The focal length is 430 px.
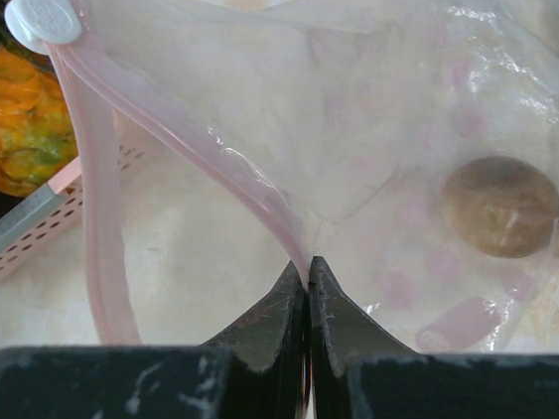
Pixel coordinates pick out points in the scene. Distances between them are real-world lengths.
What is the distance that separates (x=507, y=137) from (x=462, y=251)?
0.093 m

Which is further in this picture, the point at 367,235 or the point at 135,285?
the point at 135,285

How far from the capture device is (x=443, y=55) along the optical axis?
1.058ft

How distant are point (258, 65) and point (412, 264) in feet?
0.667

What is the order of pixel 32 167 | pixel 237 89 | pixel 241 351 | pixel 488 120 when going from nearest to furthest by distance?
pixel 241 351 < pixel 32 167 < pixel 488 120 < pixel 237 89

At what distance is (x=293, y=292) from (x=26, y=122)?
0.804 ft

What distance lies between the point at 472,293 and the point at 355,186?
0.389ft

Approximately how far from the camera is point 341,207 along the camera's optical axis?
1.088 ft

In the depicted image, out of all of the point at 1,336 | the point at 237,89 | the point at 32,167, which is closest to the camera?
the point at 32,167

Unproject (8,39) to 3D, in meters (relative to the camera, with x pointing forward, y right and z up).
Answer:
(0.298, -0.178, 0.113)

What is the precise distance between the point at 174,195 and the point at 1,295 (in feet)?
0.569

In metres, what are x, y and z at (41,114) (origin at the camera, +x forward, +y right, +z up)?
(0.281, -0.148, 0.059)

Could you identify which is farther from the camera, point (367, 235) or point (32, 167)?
point (367, 235)

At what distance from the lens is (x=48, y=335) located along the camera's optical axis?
37.3 centimetres

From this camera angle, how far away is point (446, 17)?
32.4cm

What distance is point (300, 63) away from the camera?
349mm

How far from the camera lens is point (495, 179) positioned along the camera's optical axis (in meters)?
0.308

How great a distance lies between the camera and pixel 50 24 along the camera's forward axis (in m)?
0.116

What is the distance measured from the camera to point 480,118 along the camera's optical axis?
1.030ft

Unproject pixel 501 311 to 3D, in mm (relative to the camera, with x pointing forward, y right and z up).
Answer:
(302, 164, -75)

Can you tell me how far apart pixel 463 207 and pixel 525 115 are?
0.276 ft

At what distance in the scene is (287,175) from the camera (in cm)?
34.3

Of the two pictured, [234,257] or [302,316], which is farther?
[234,257]
